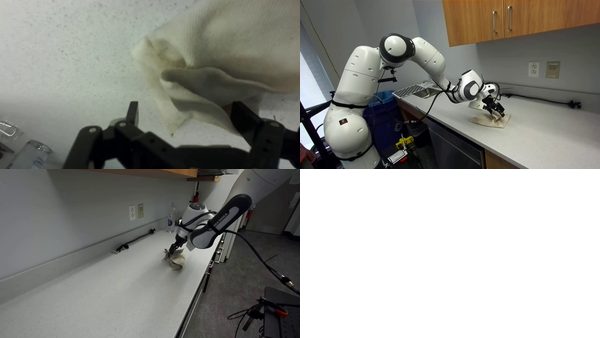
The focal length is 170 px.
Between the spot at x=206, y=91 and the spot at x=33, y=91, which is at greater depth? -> the spot at x=33, y=91
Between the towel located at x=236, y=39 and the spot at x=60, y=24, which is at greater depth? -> the spot at x=60, y=24
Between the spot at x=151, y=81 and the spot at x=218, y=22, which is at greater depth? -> the spot at x=151, y=81
